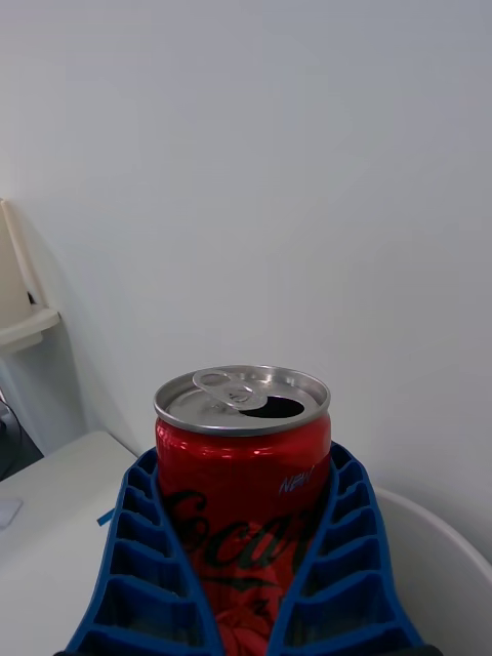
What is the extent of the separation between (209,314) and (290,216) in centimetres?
12.1

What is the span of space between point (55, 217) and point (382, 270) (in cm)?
42.5

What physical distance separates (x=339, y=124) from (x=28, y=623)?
0.50 m

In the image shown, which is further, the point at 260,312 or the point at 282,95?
the point at 260,312

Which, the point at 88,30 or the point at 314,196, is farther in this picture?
the point at 88,30

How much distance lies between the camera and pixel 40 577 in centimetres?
42.4

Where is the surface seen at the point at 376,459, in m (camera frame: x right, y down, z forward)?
(0.086, 0.085, 0.261)

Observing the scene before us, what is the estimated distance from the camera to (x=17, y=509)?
0.52 m

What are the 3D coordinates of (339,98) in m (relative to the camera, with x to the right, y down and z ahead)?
(0.047, -0.113, 0.196)

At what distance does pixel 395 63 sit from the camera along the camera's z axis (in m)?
0.17

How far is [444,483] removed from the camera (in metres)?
0.23

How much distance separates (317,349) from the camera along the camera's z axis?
0.865 feet

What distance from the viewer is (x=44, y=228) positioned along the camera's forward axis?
527 millimetres

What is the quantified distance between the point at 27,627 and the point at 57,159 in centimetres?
47.0

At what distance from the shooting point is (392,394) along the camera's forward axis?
23.4 centimetres

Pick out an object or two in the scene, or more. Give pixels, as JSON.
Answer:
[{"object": "red can", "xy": [245, 482]}]

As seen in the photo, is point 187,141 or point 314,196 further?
point 187,141

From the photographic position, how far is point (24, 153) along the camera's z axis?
1.609 feet
